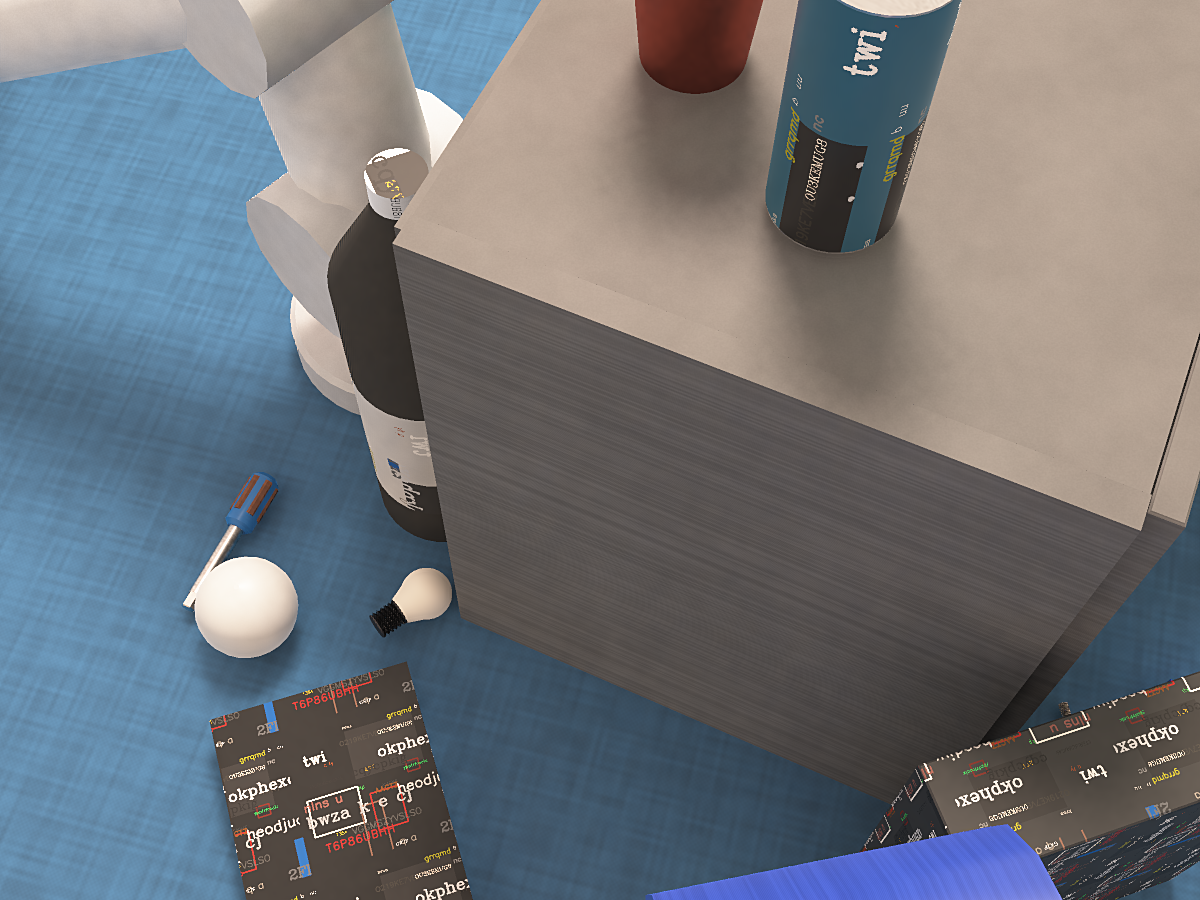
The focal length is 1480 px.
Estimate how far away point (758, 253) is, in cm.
58.3
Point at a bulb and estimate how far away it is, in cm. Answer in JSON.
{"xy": [415, 601], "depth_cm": 89.6}
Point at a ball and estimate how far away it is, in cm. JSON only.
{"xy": [246, 607], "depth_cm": 86.0}
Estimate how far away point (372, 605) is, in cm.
92.3
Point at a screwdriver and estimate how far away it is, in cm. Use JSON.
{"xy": [238, 524], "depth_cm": 93.1}
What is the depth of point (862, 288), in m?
0.58
